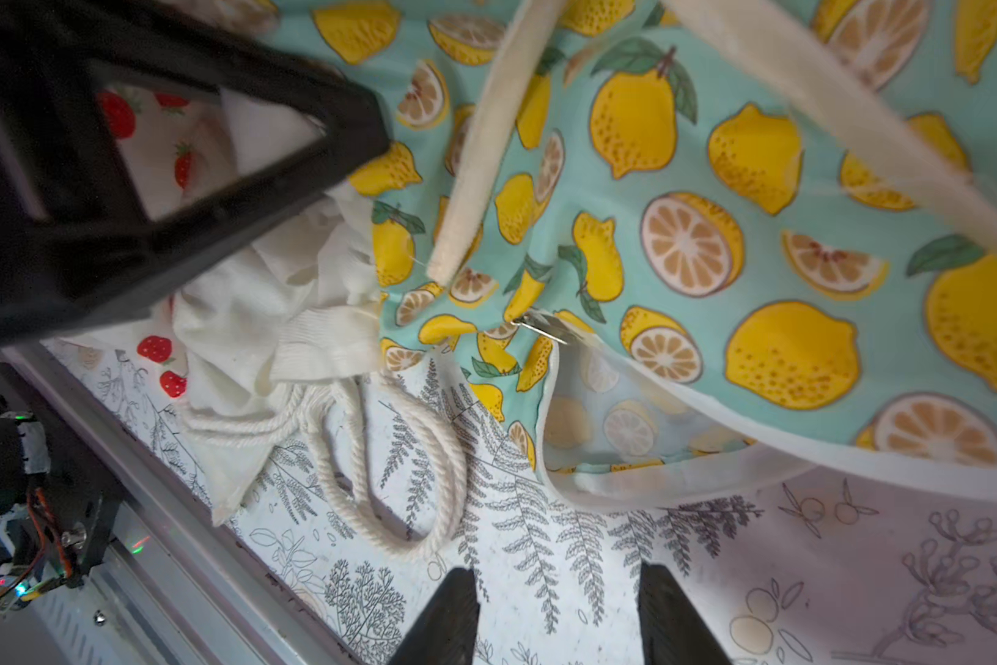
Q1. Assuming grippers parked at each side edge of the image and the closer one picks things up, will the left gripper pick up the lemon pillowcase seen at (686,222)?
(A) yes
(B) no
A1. B

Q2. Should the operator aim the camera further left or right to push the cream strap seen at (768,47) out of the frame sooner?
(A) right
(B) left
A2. B

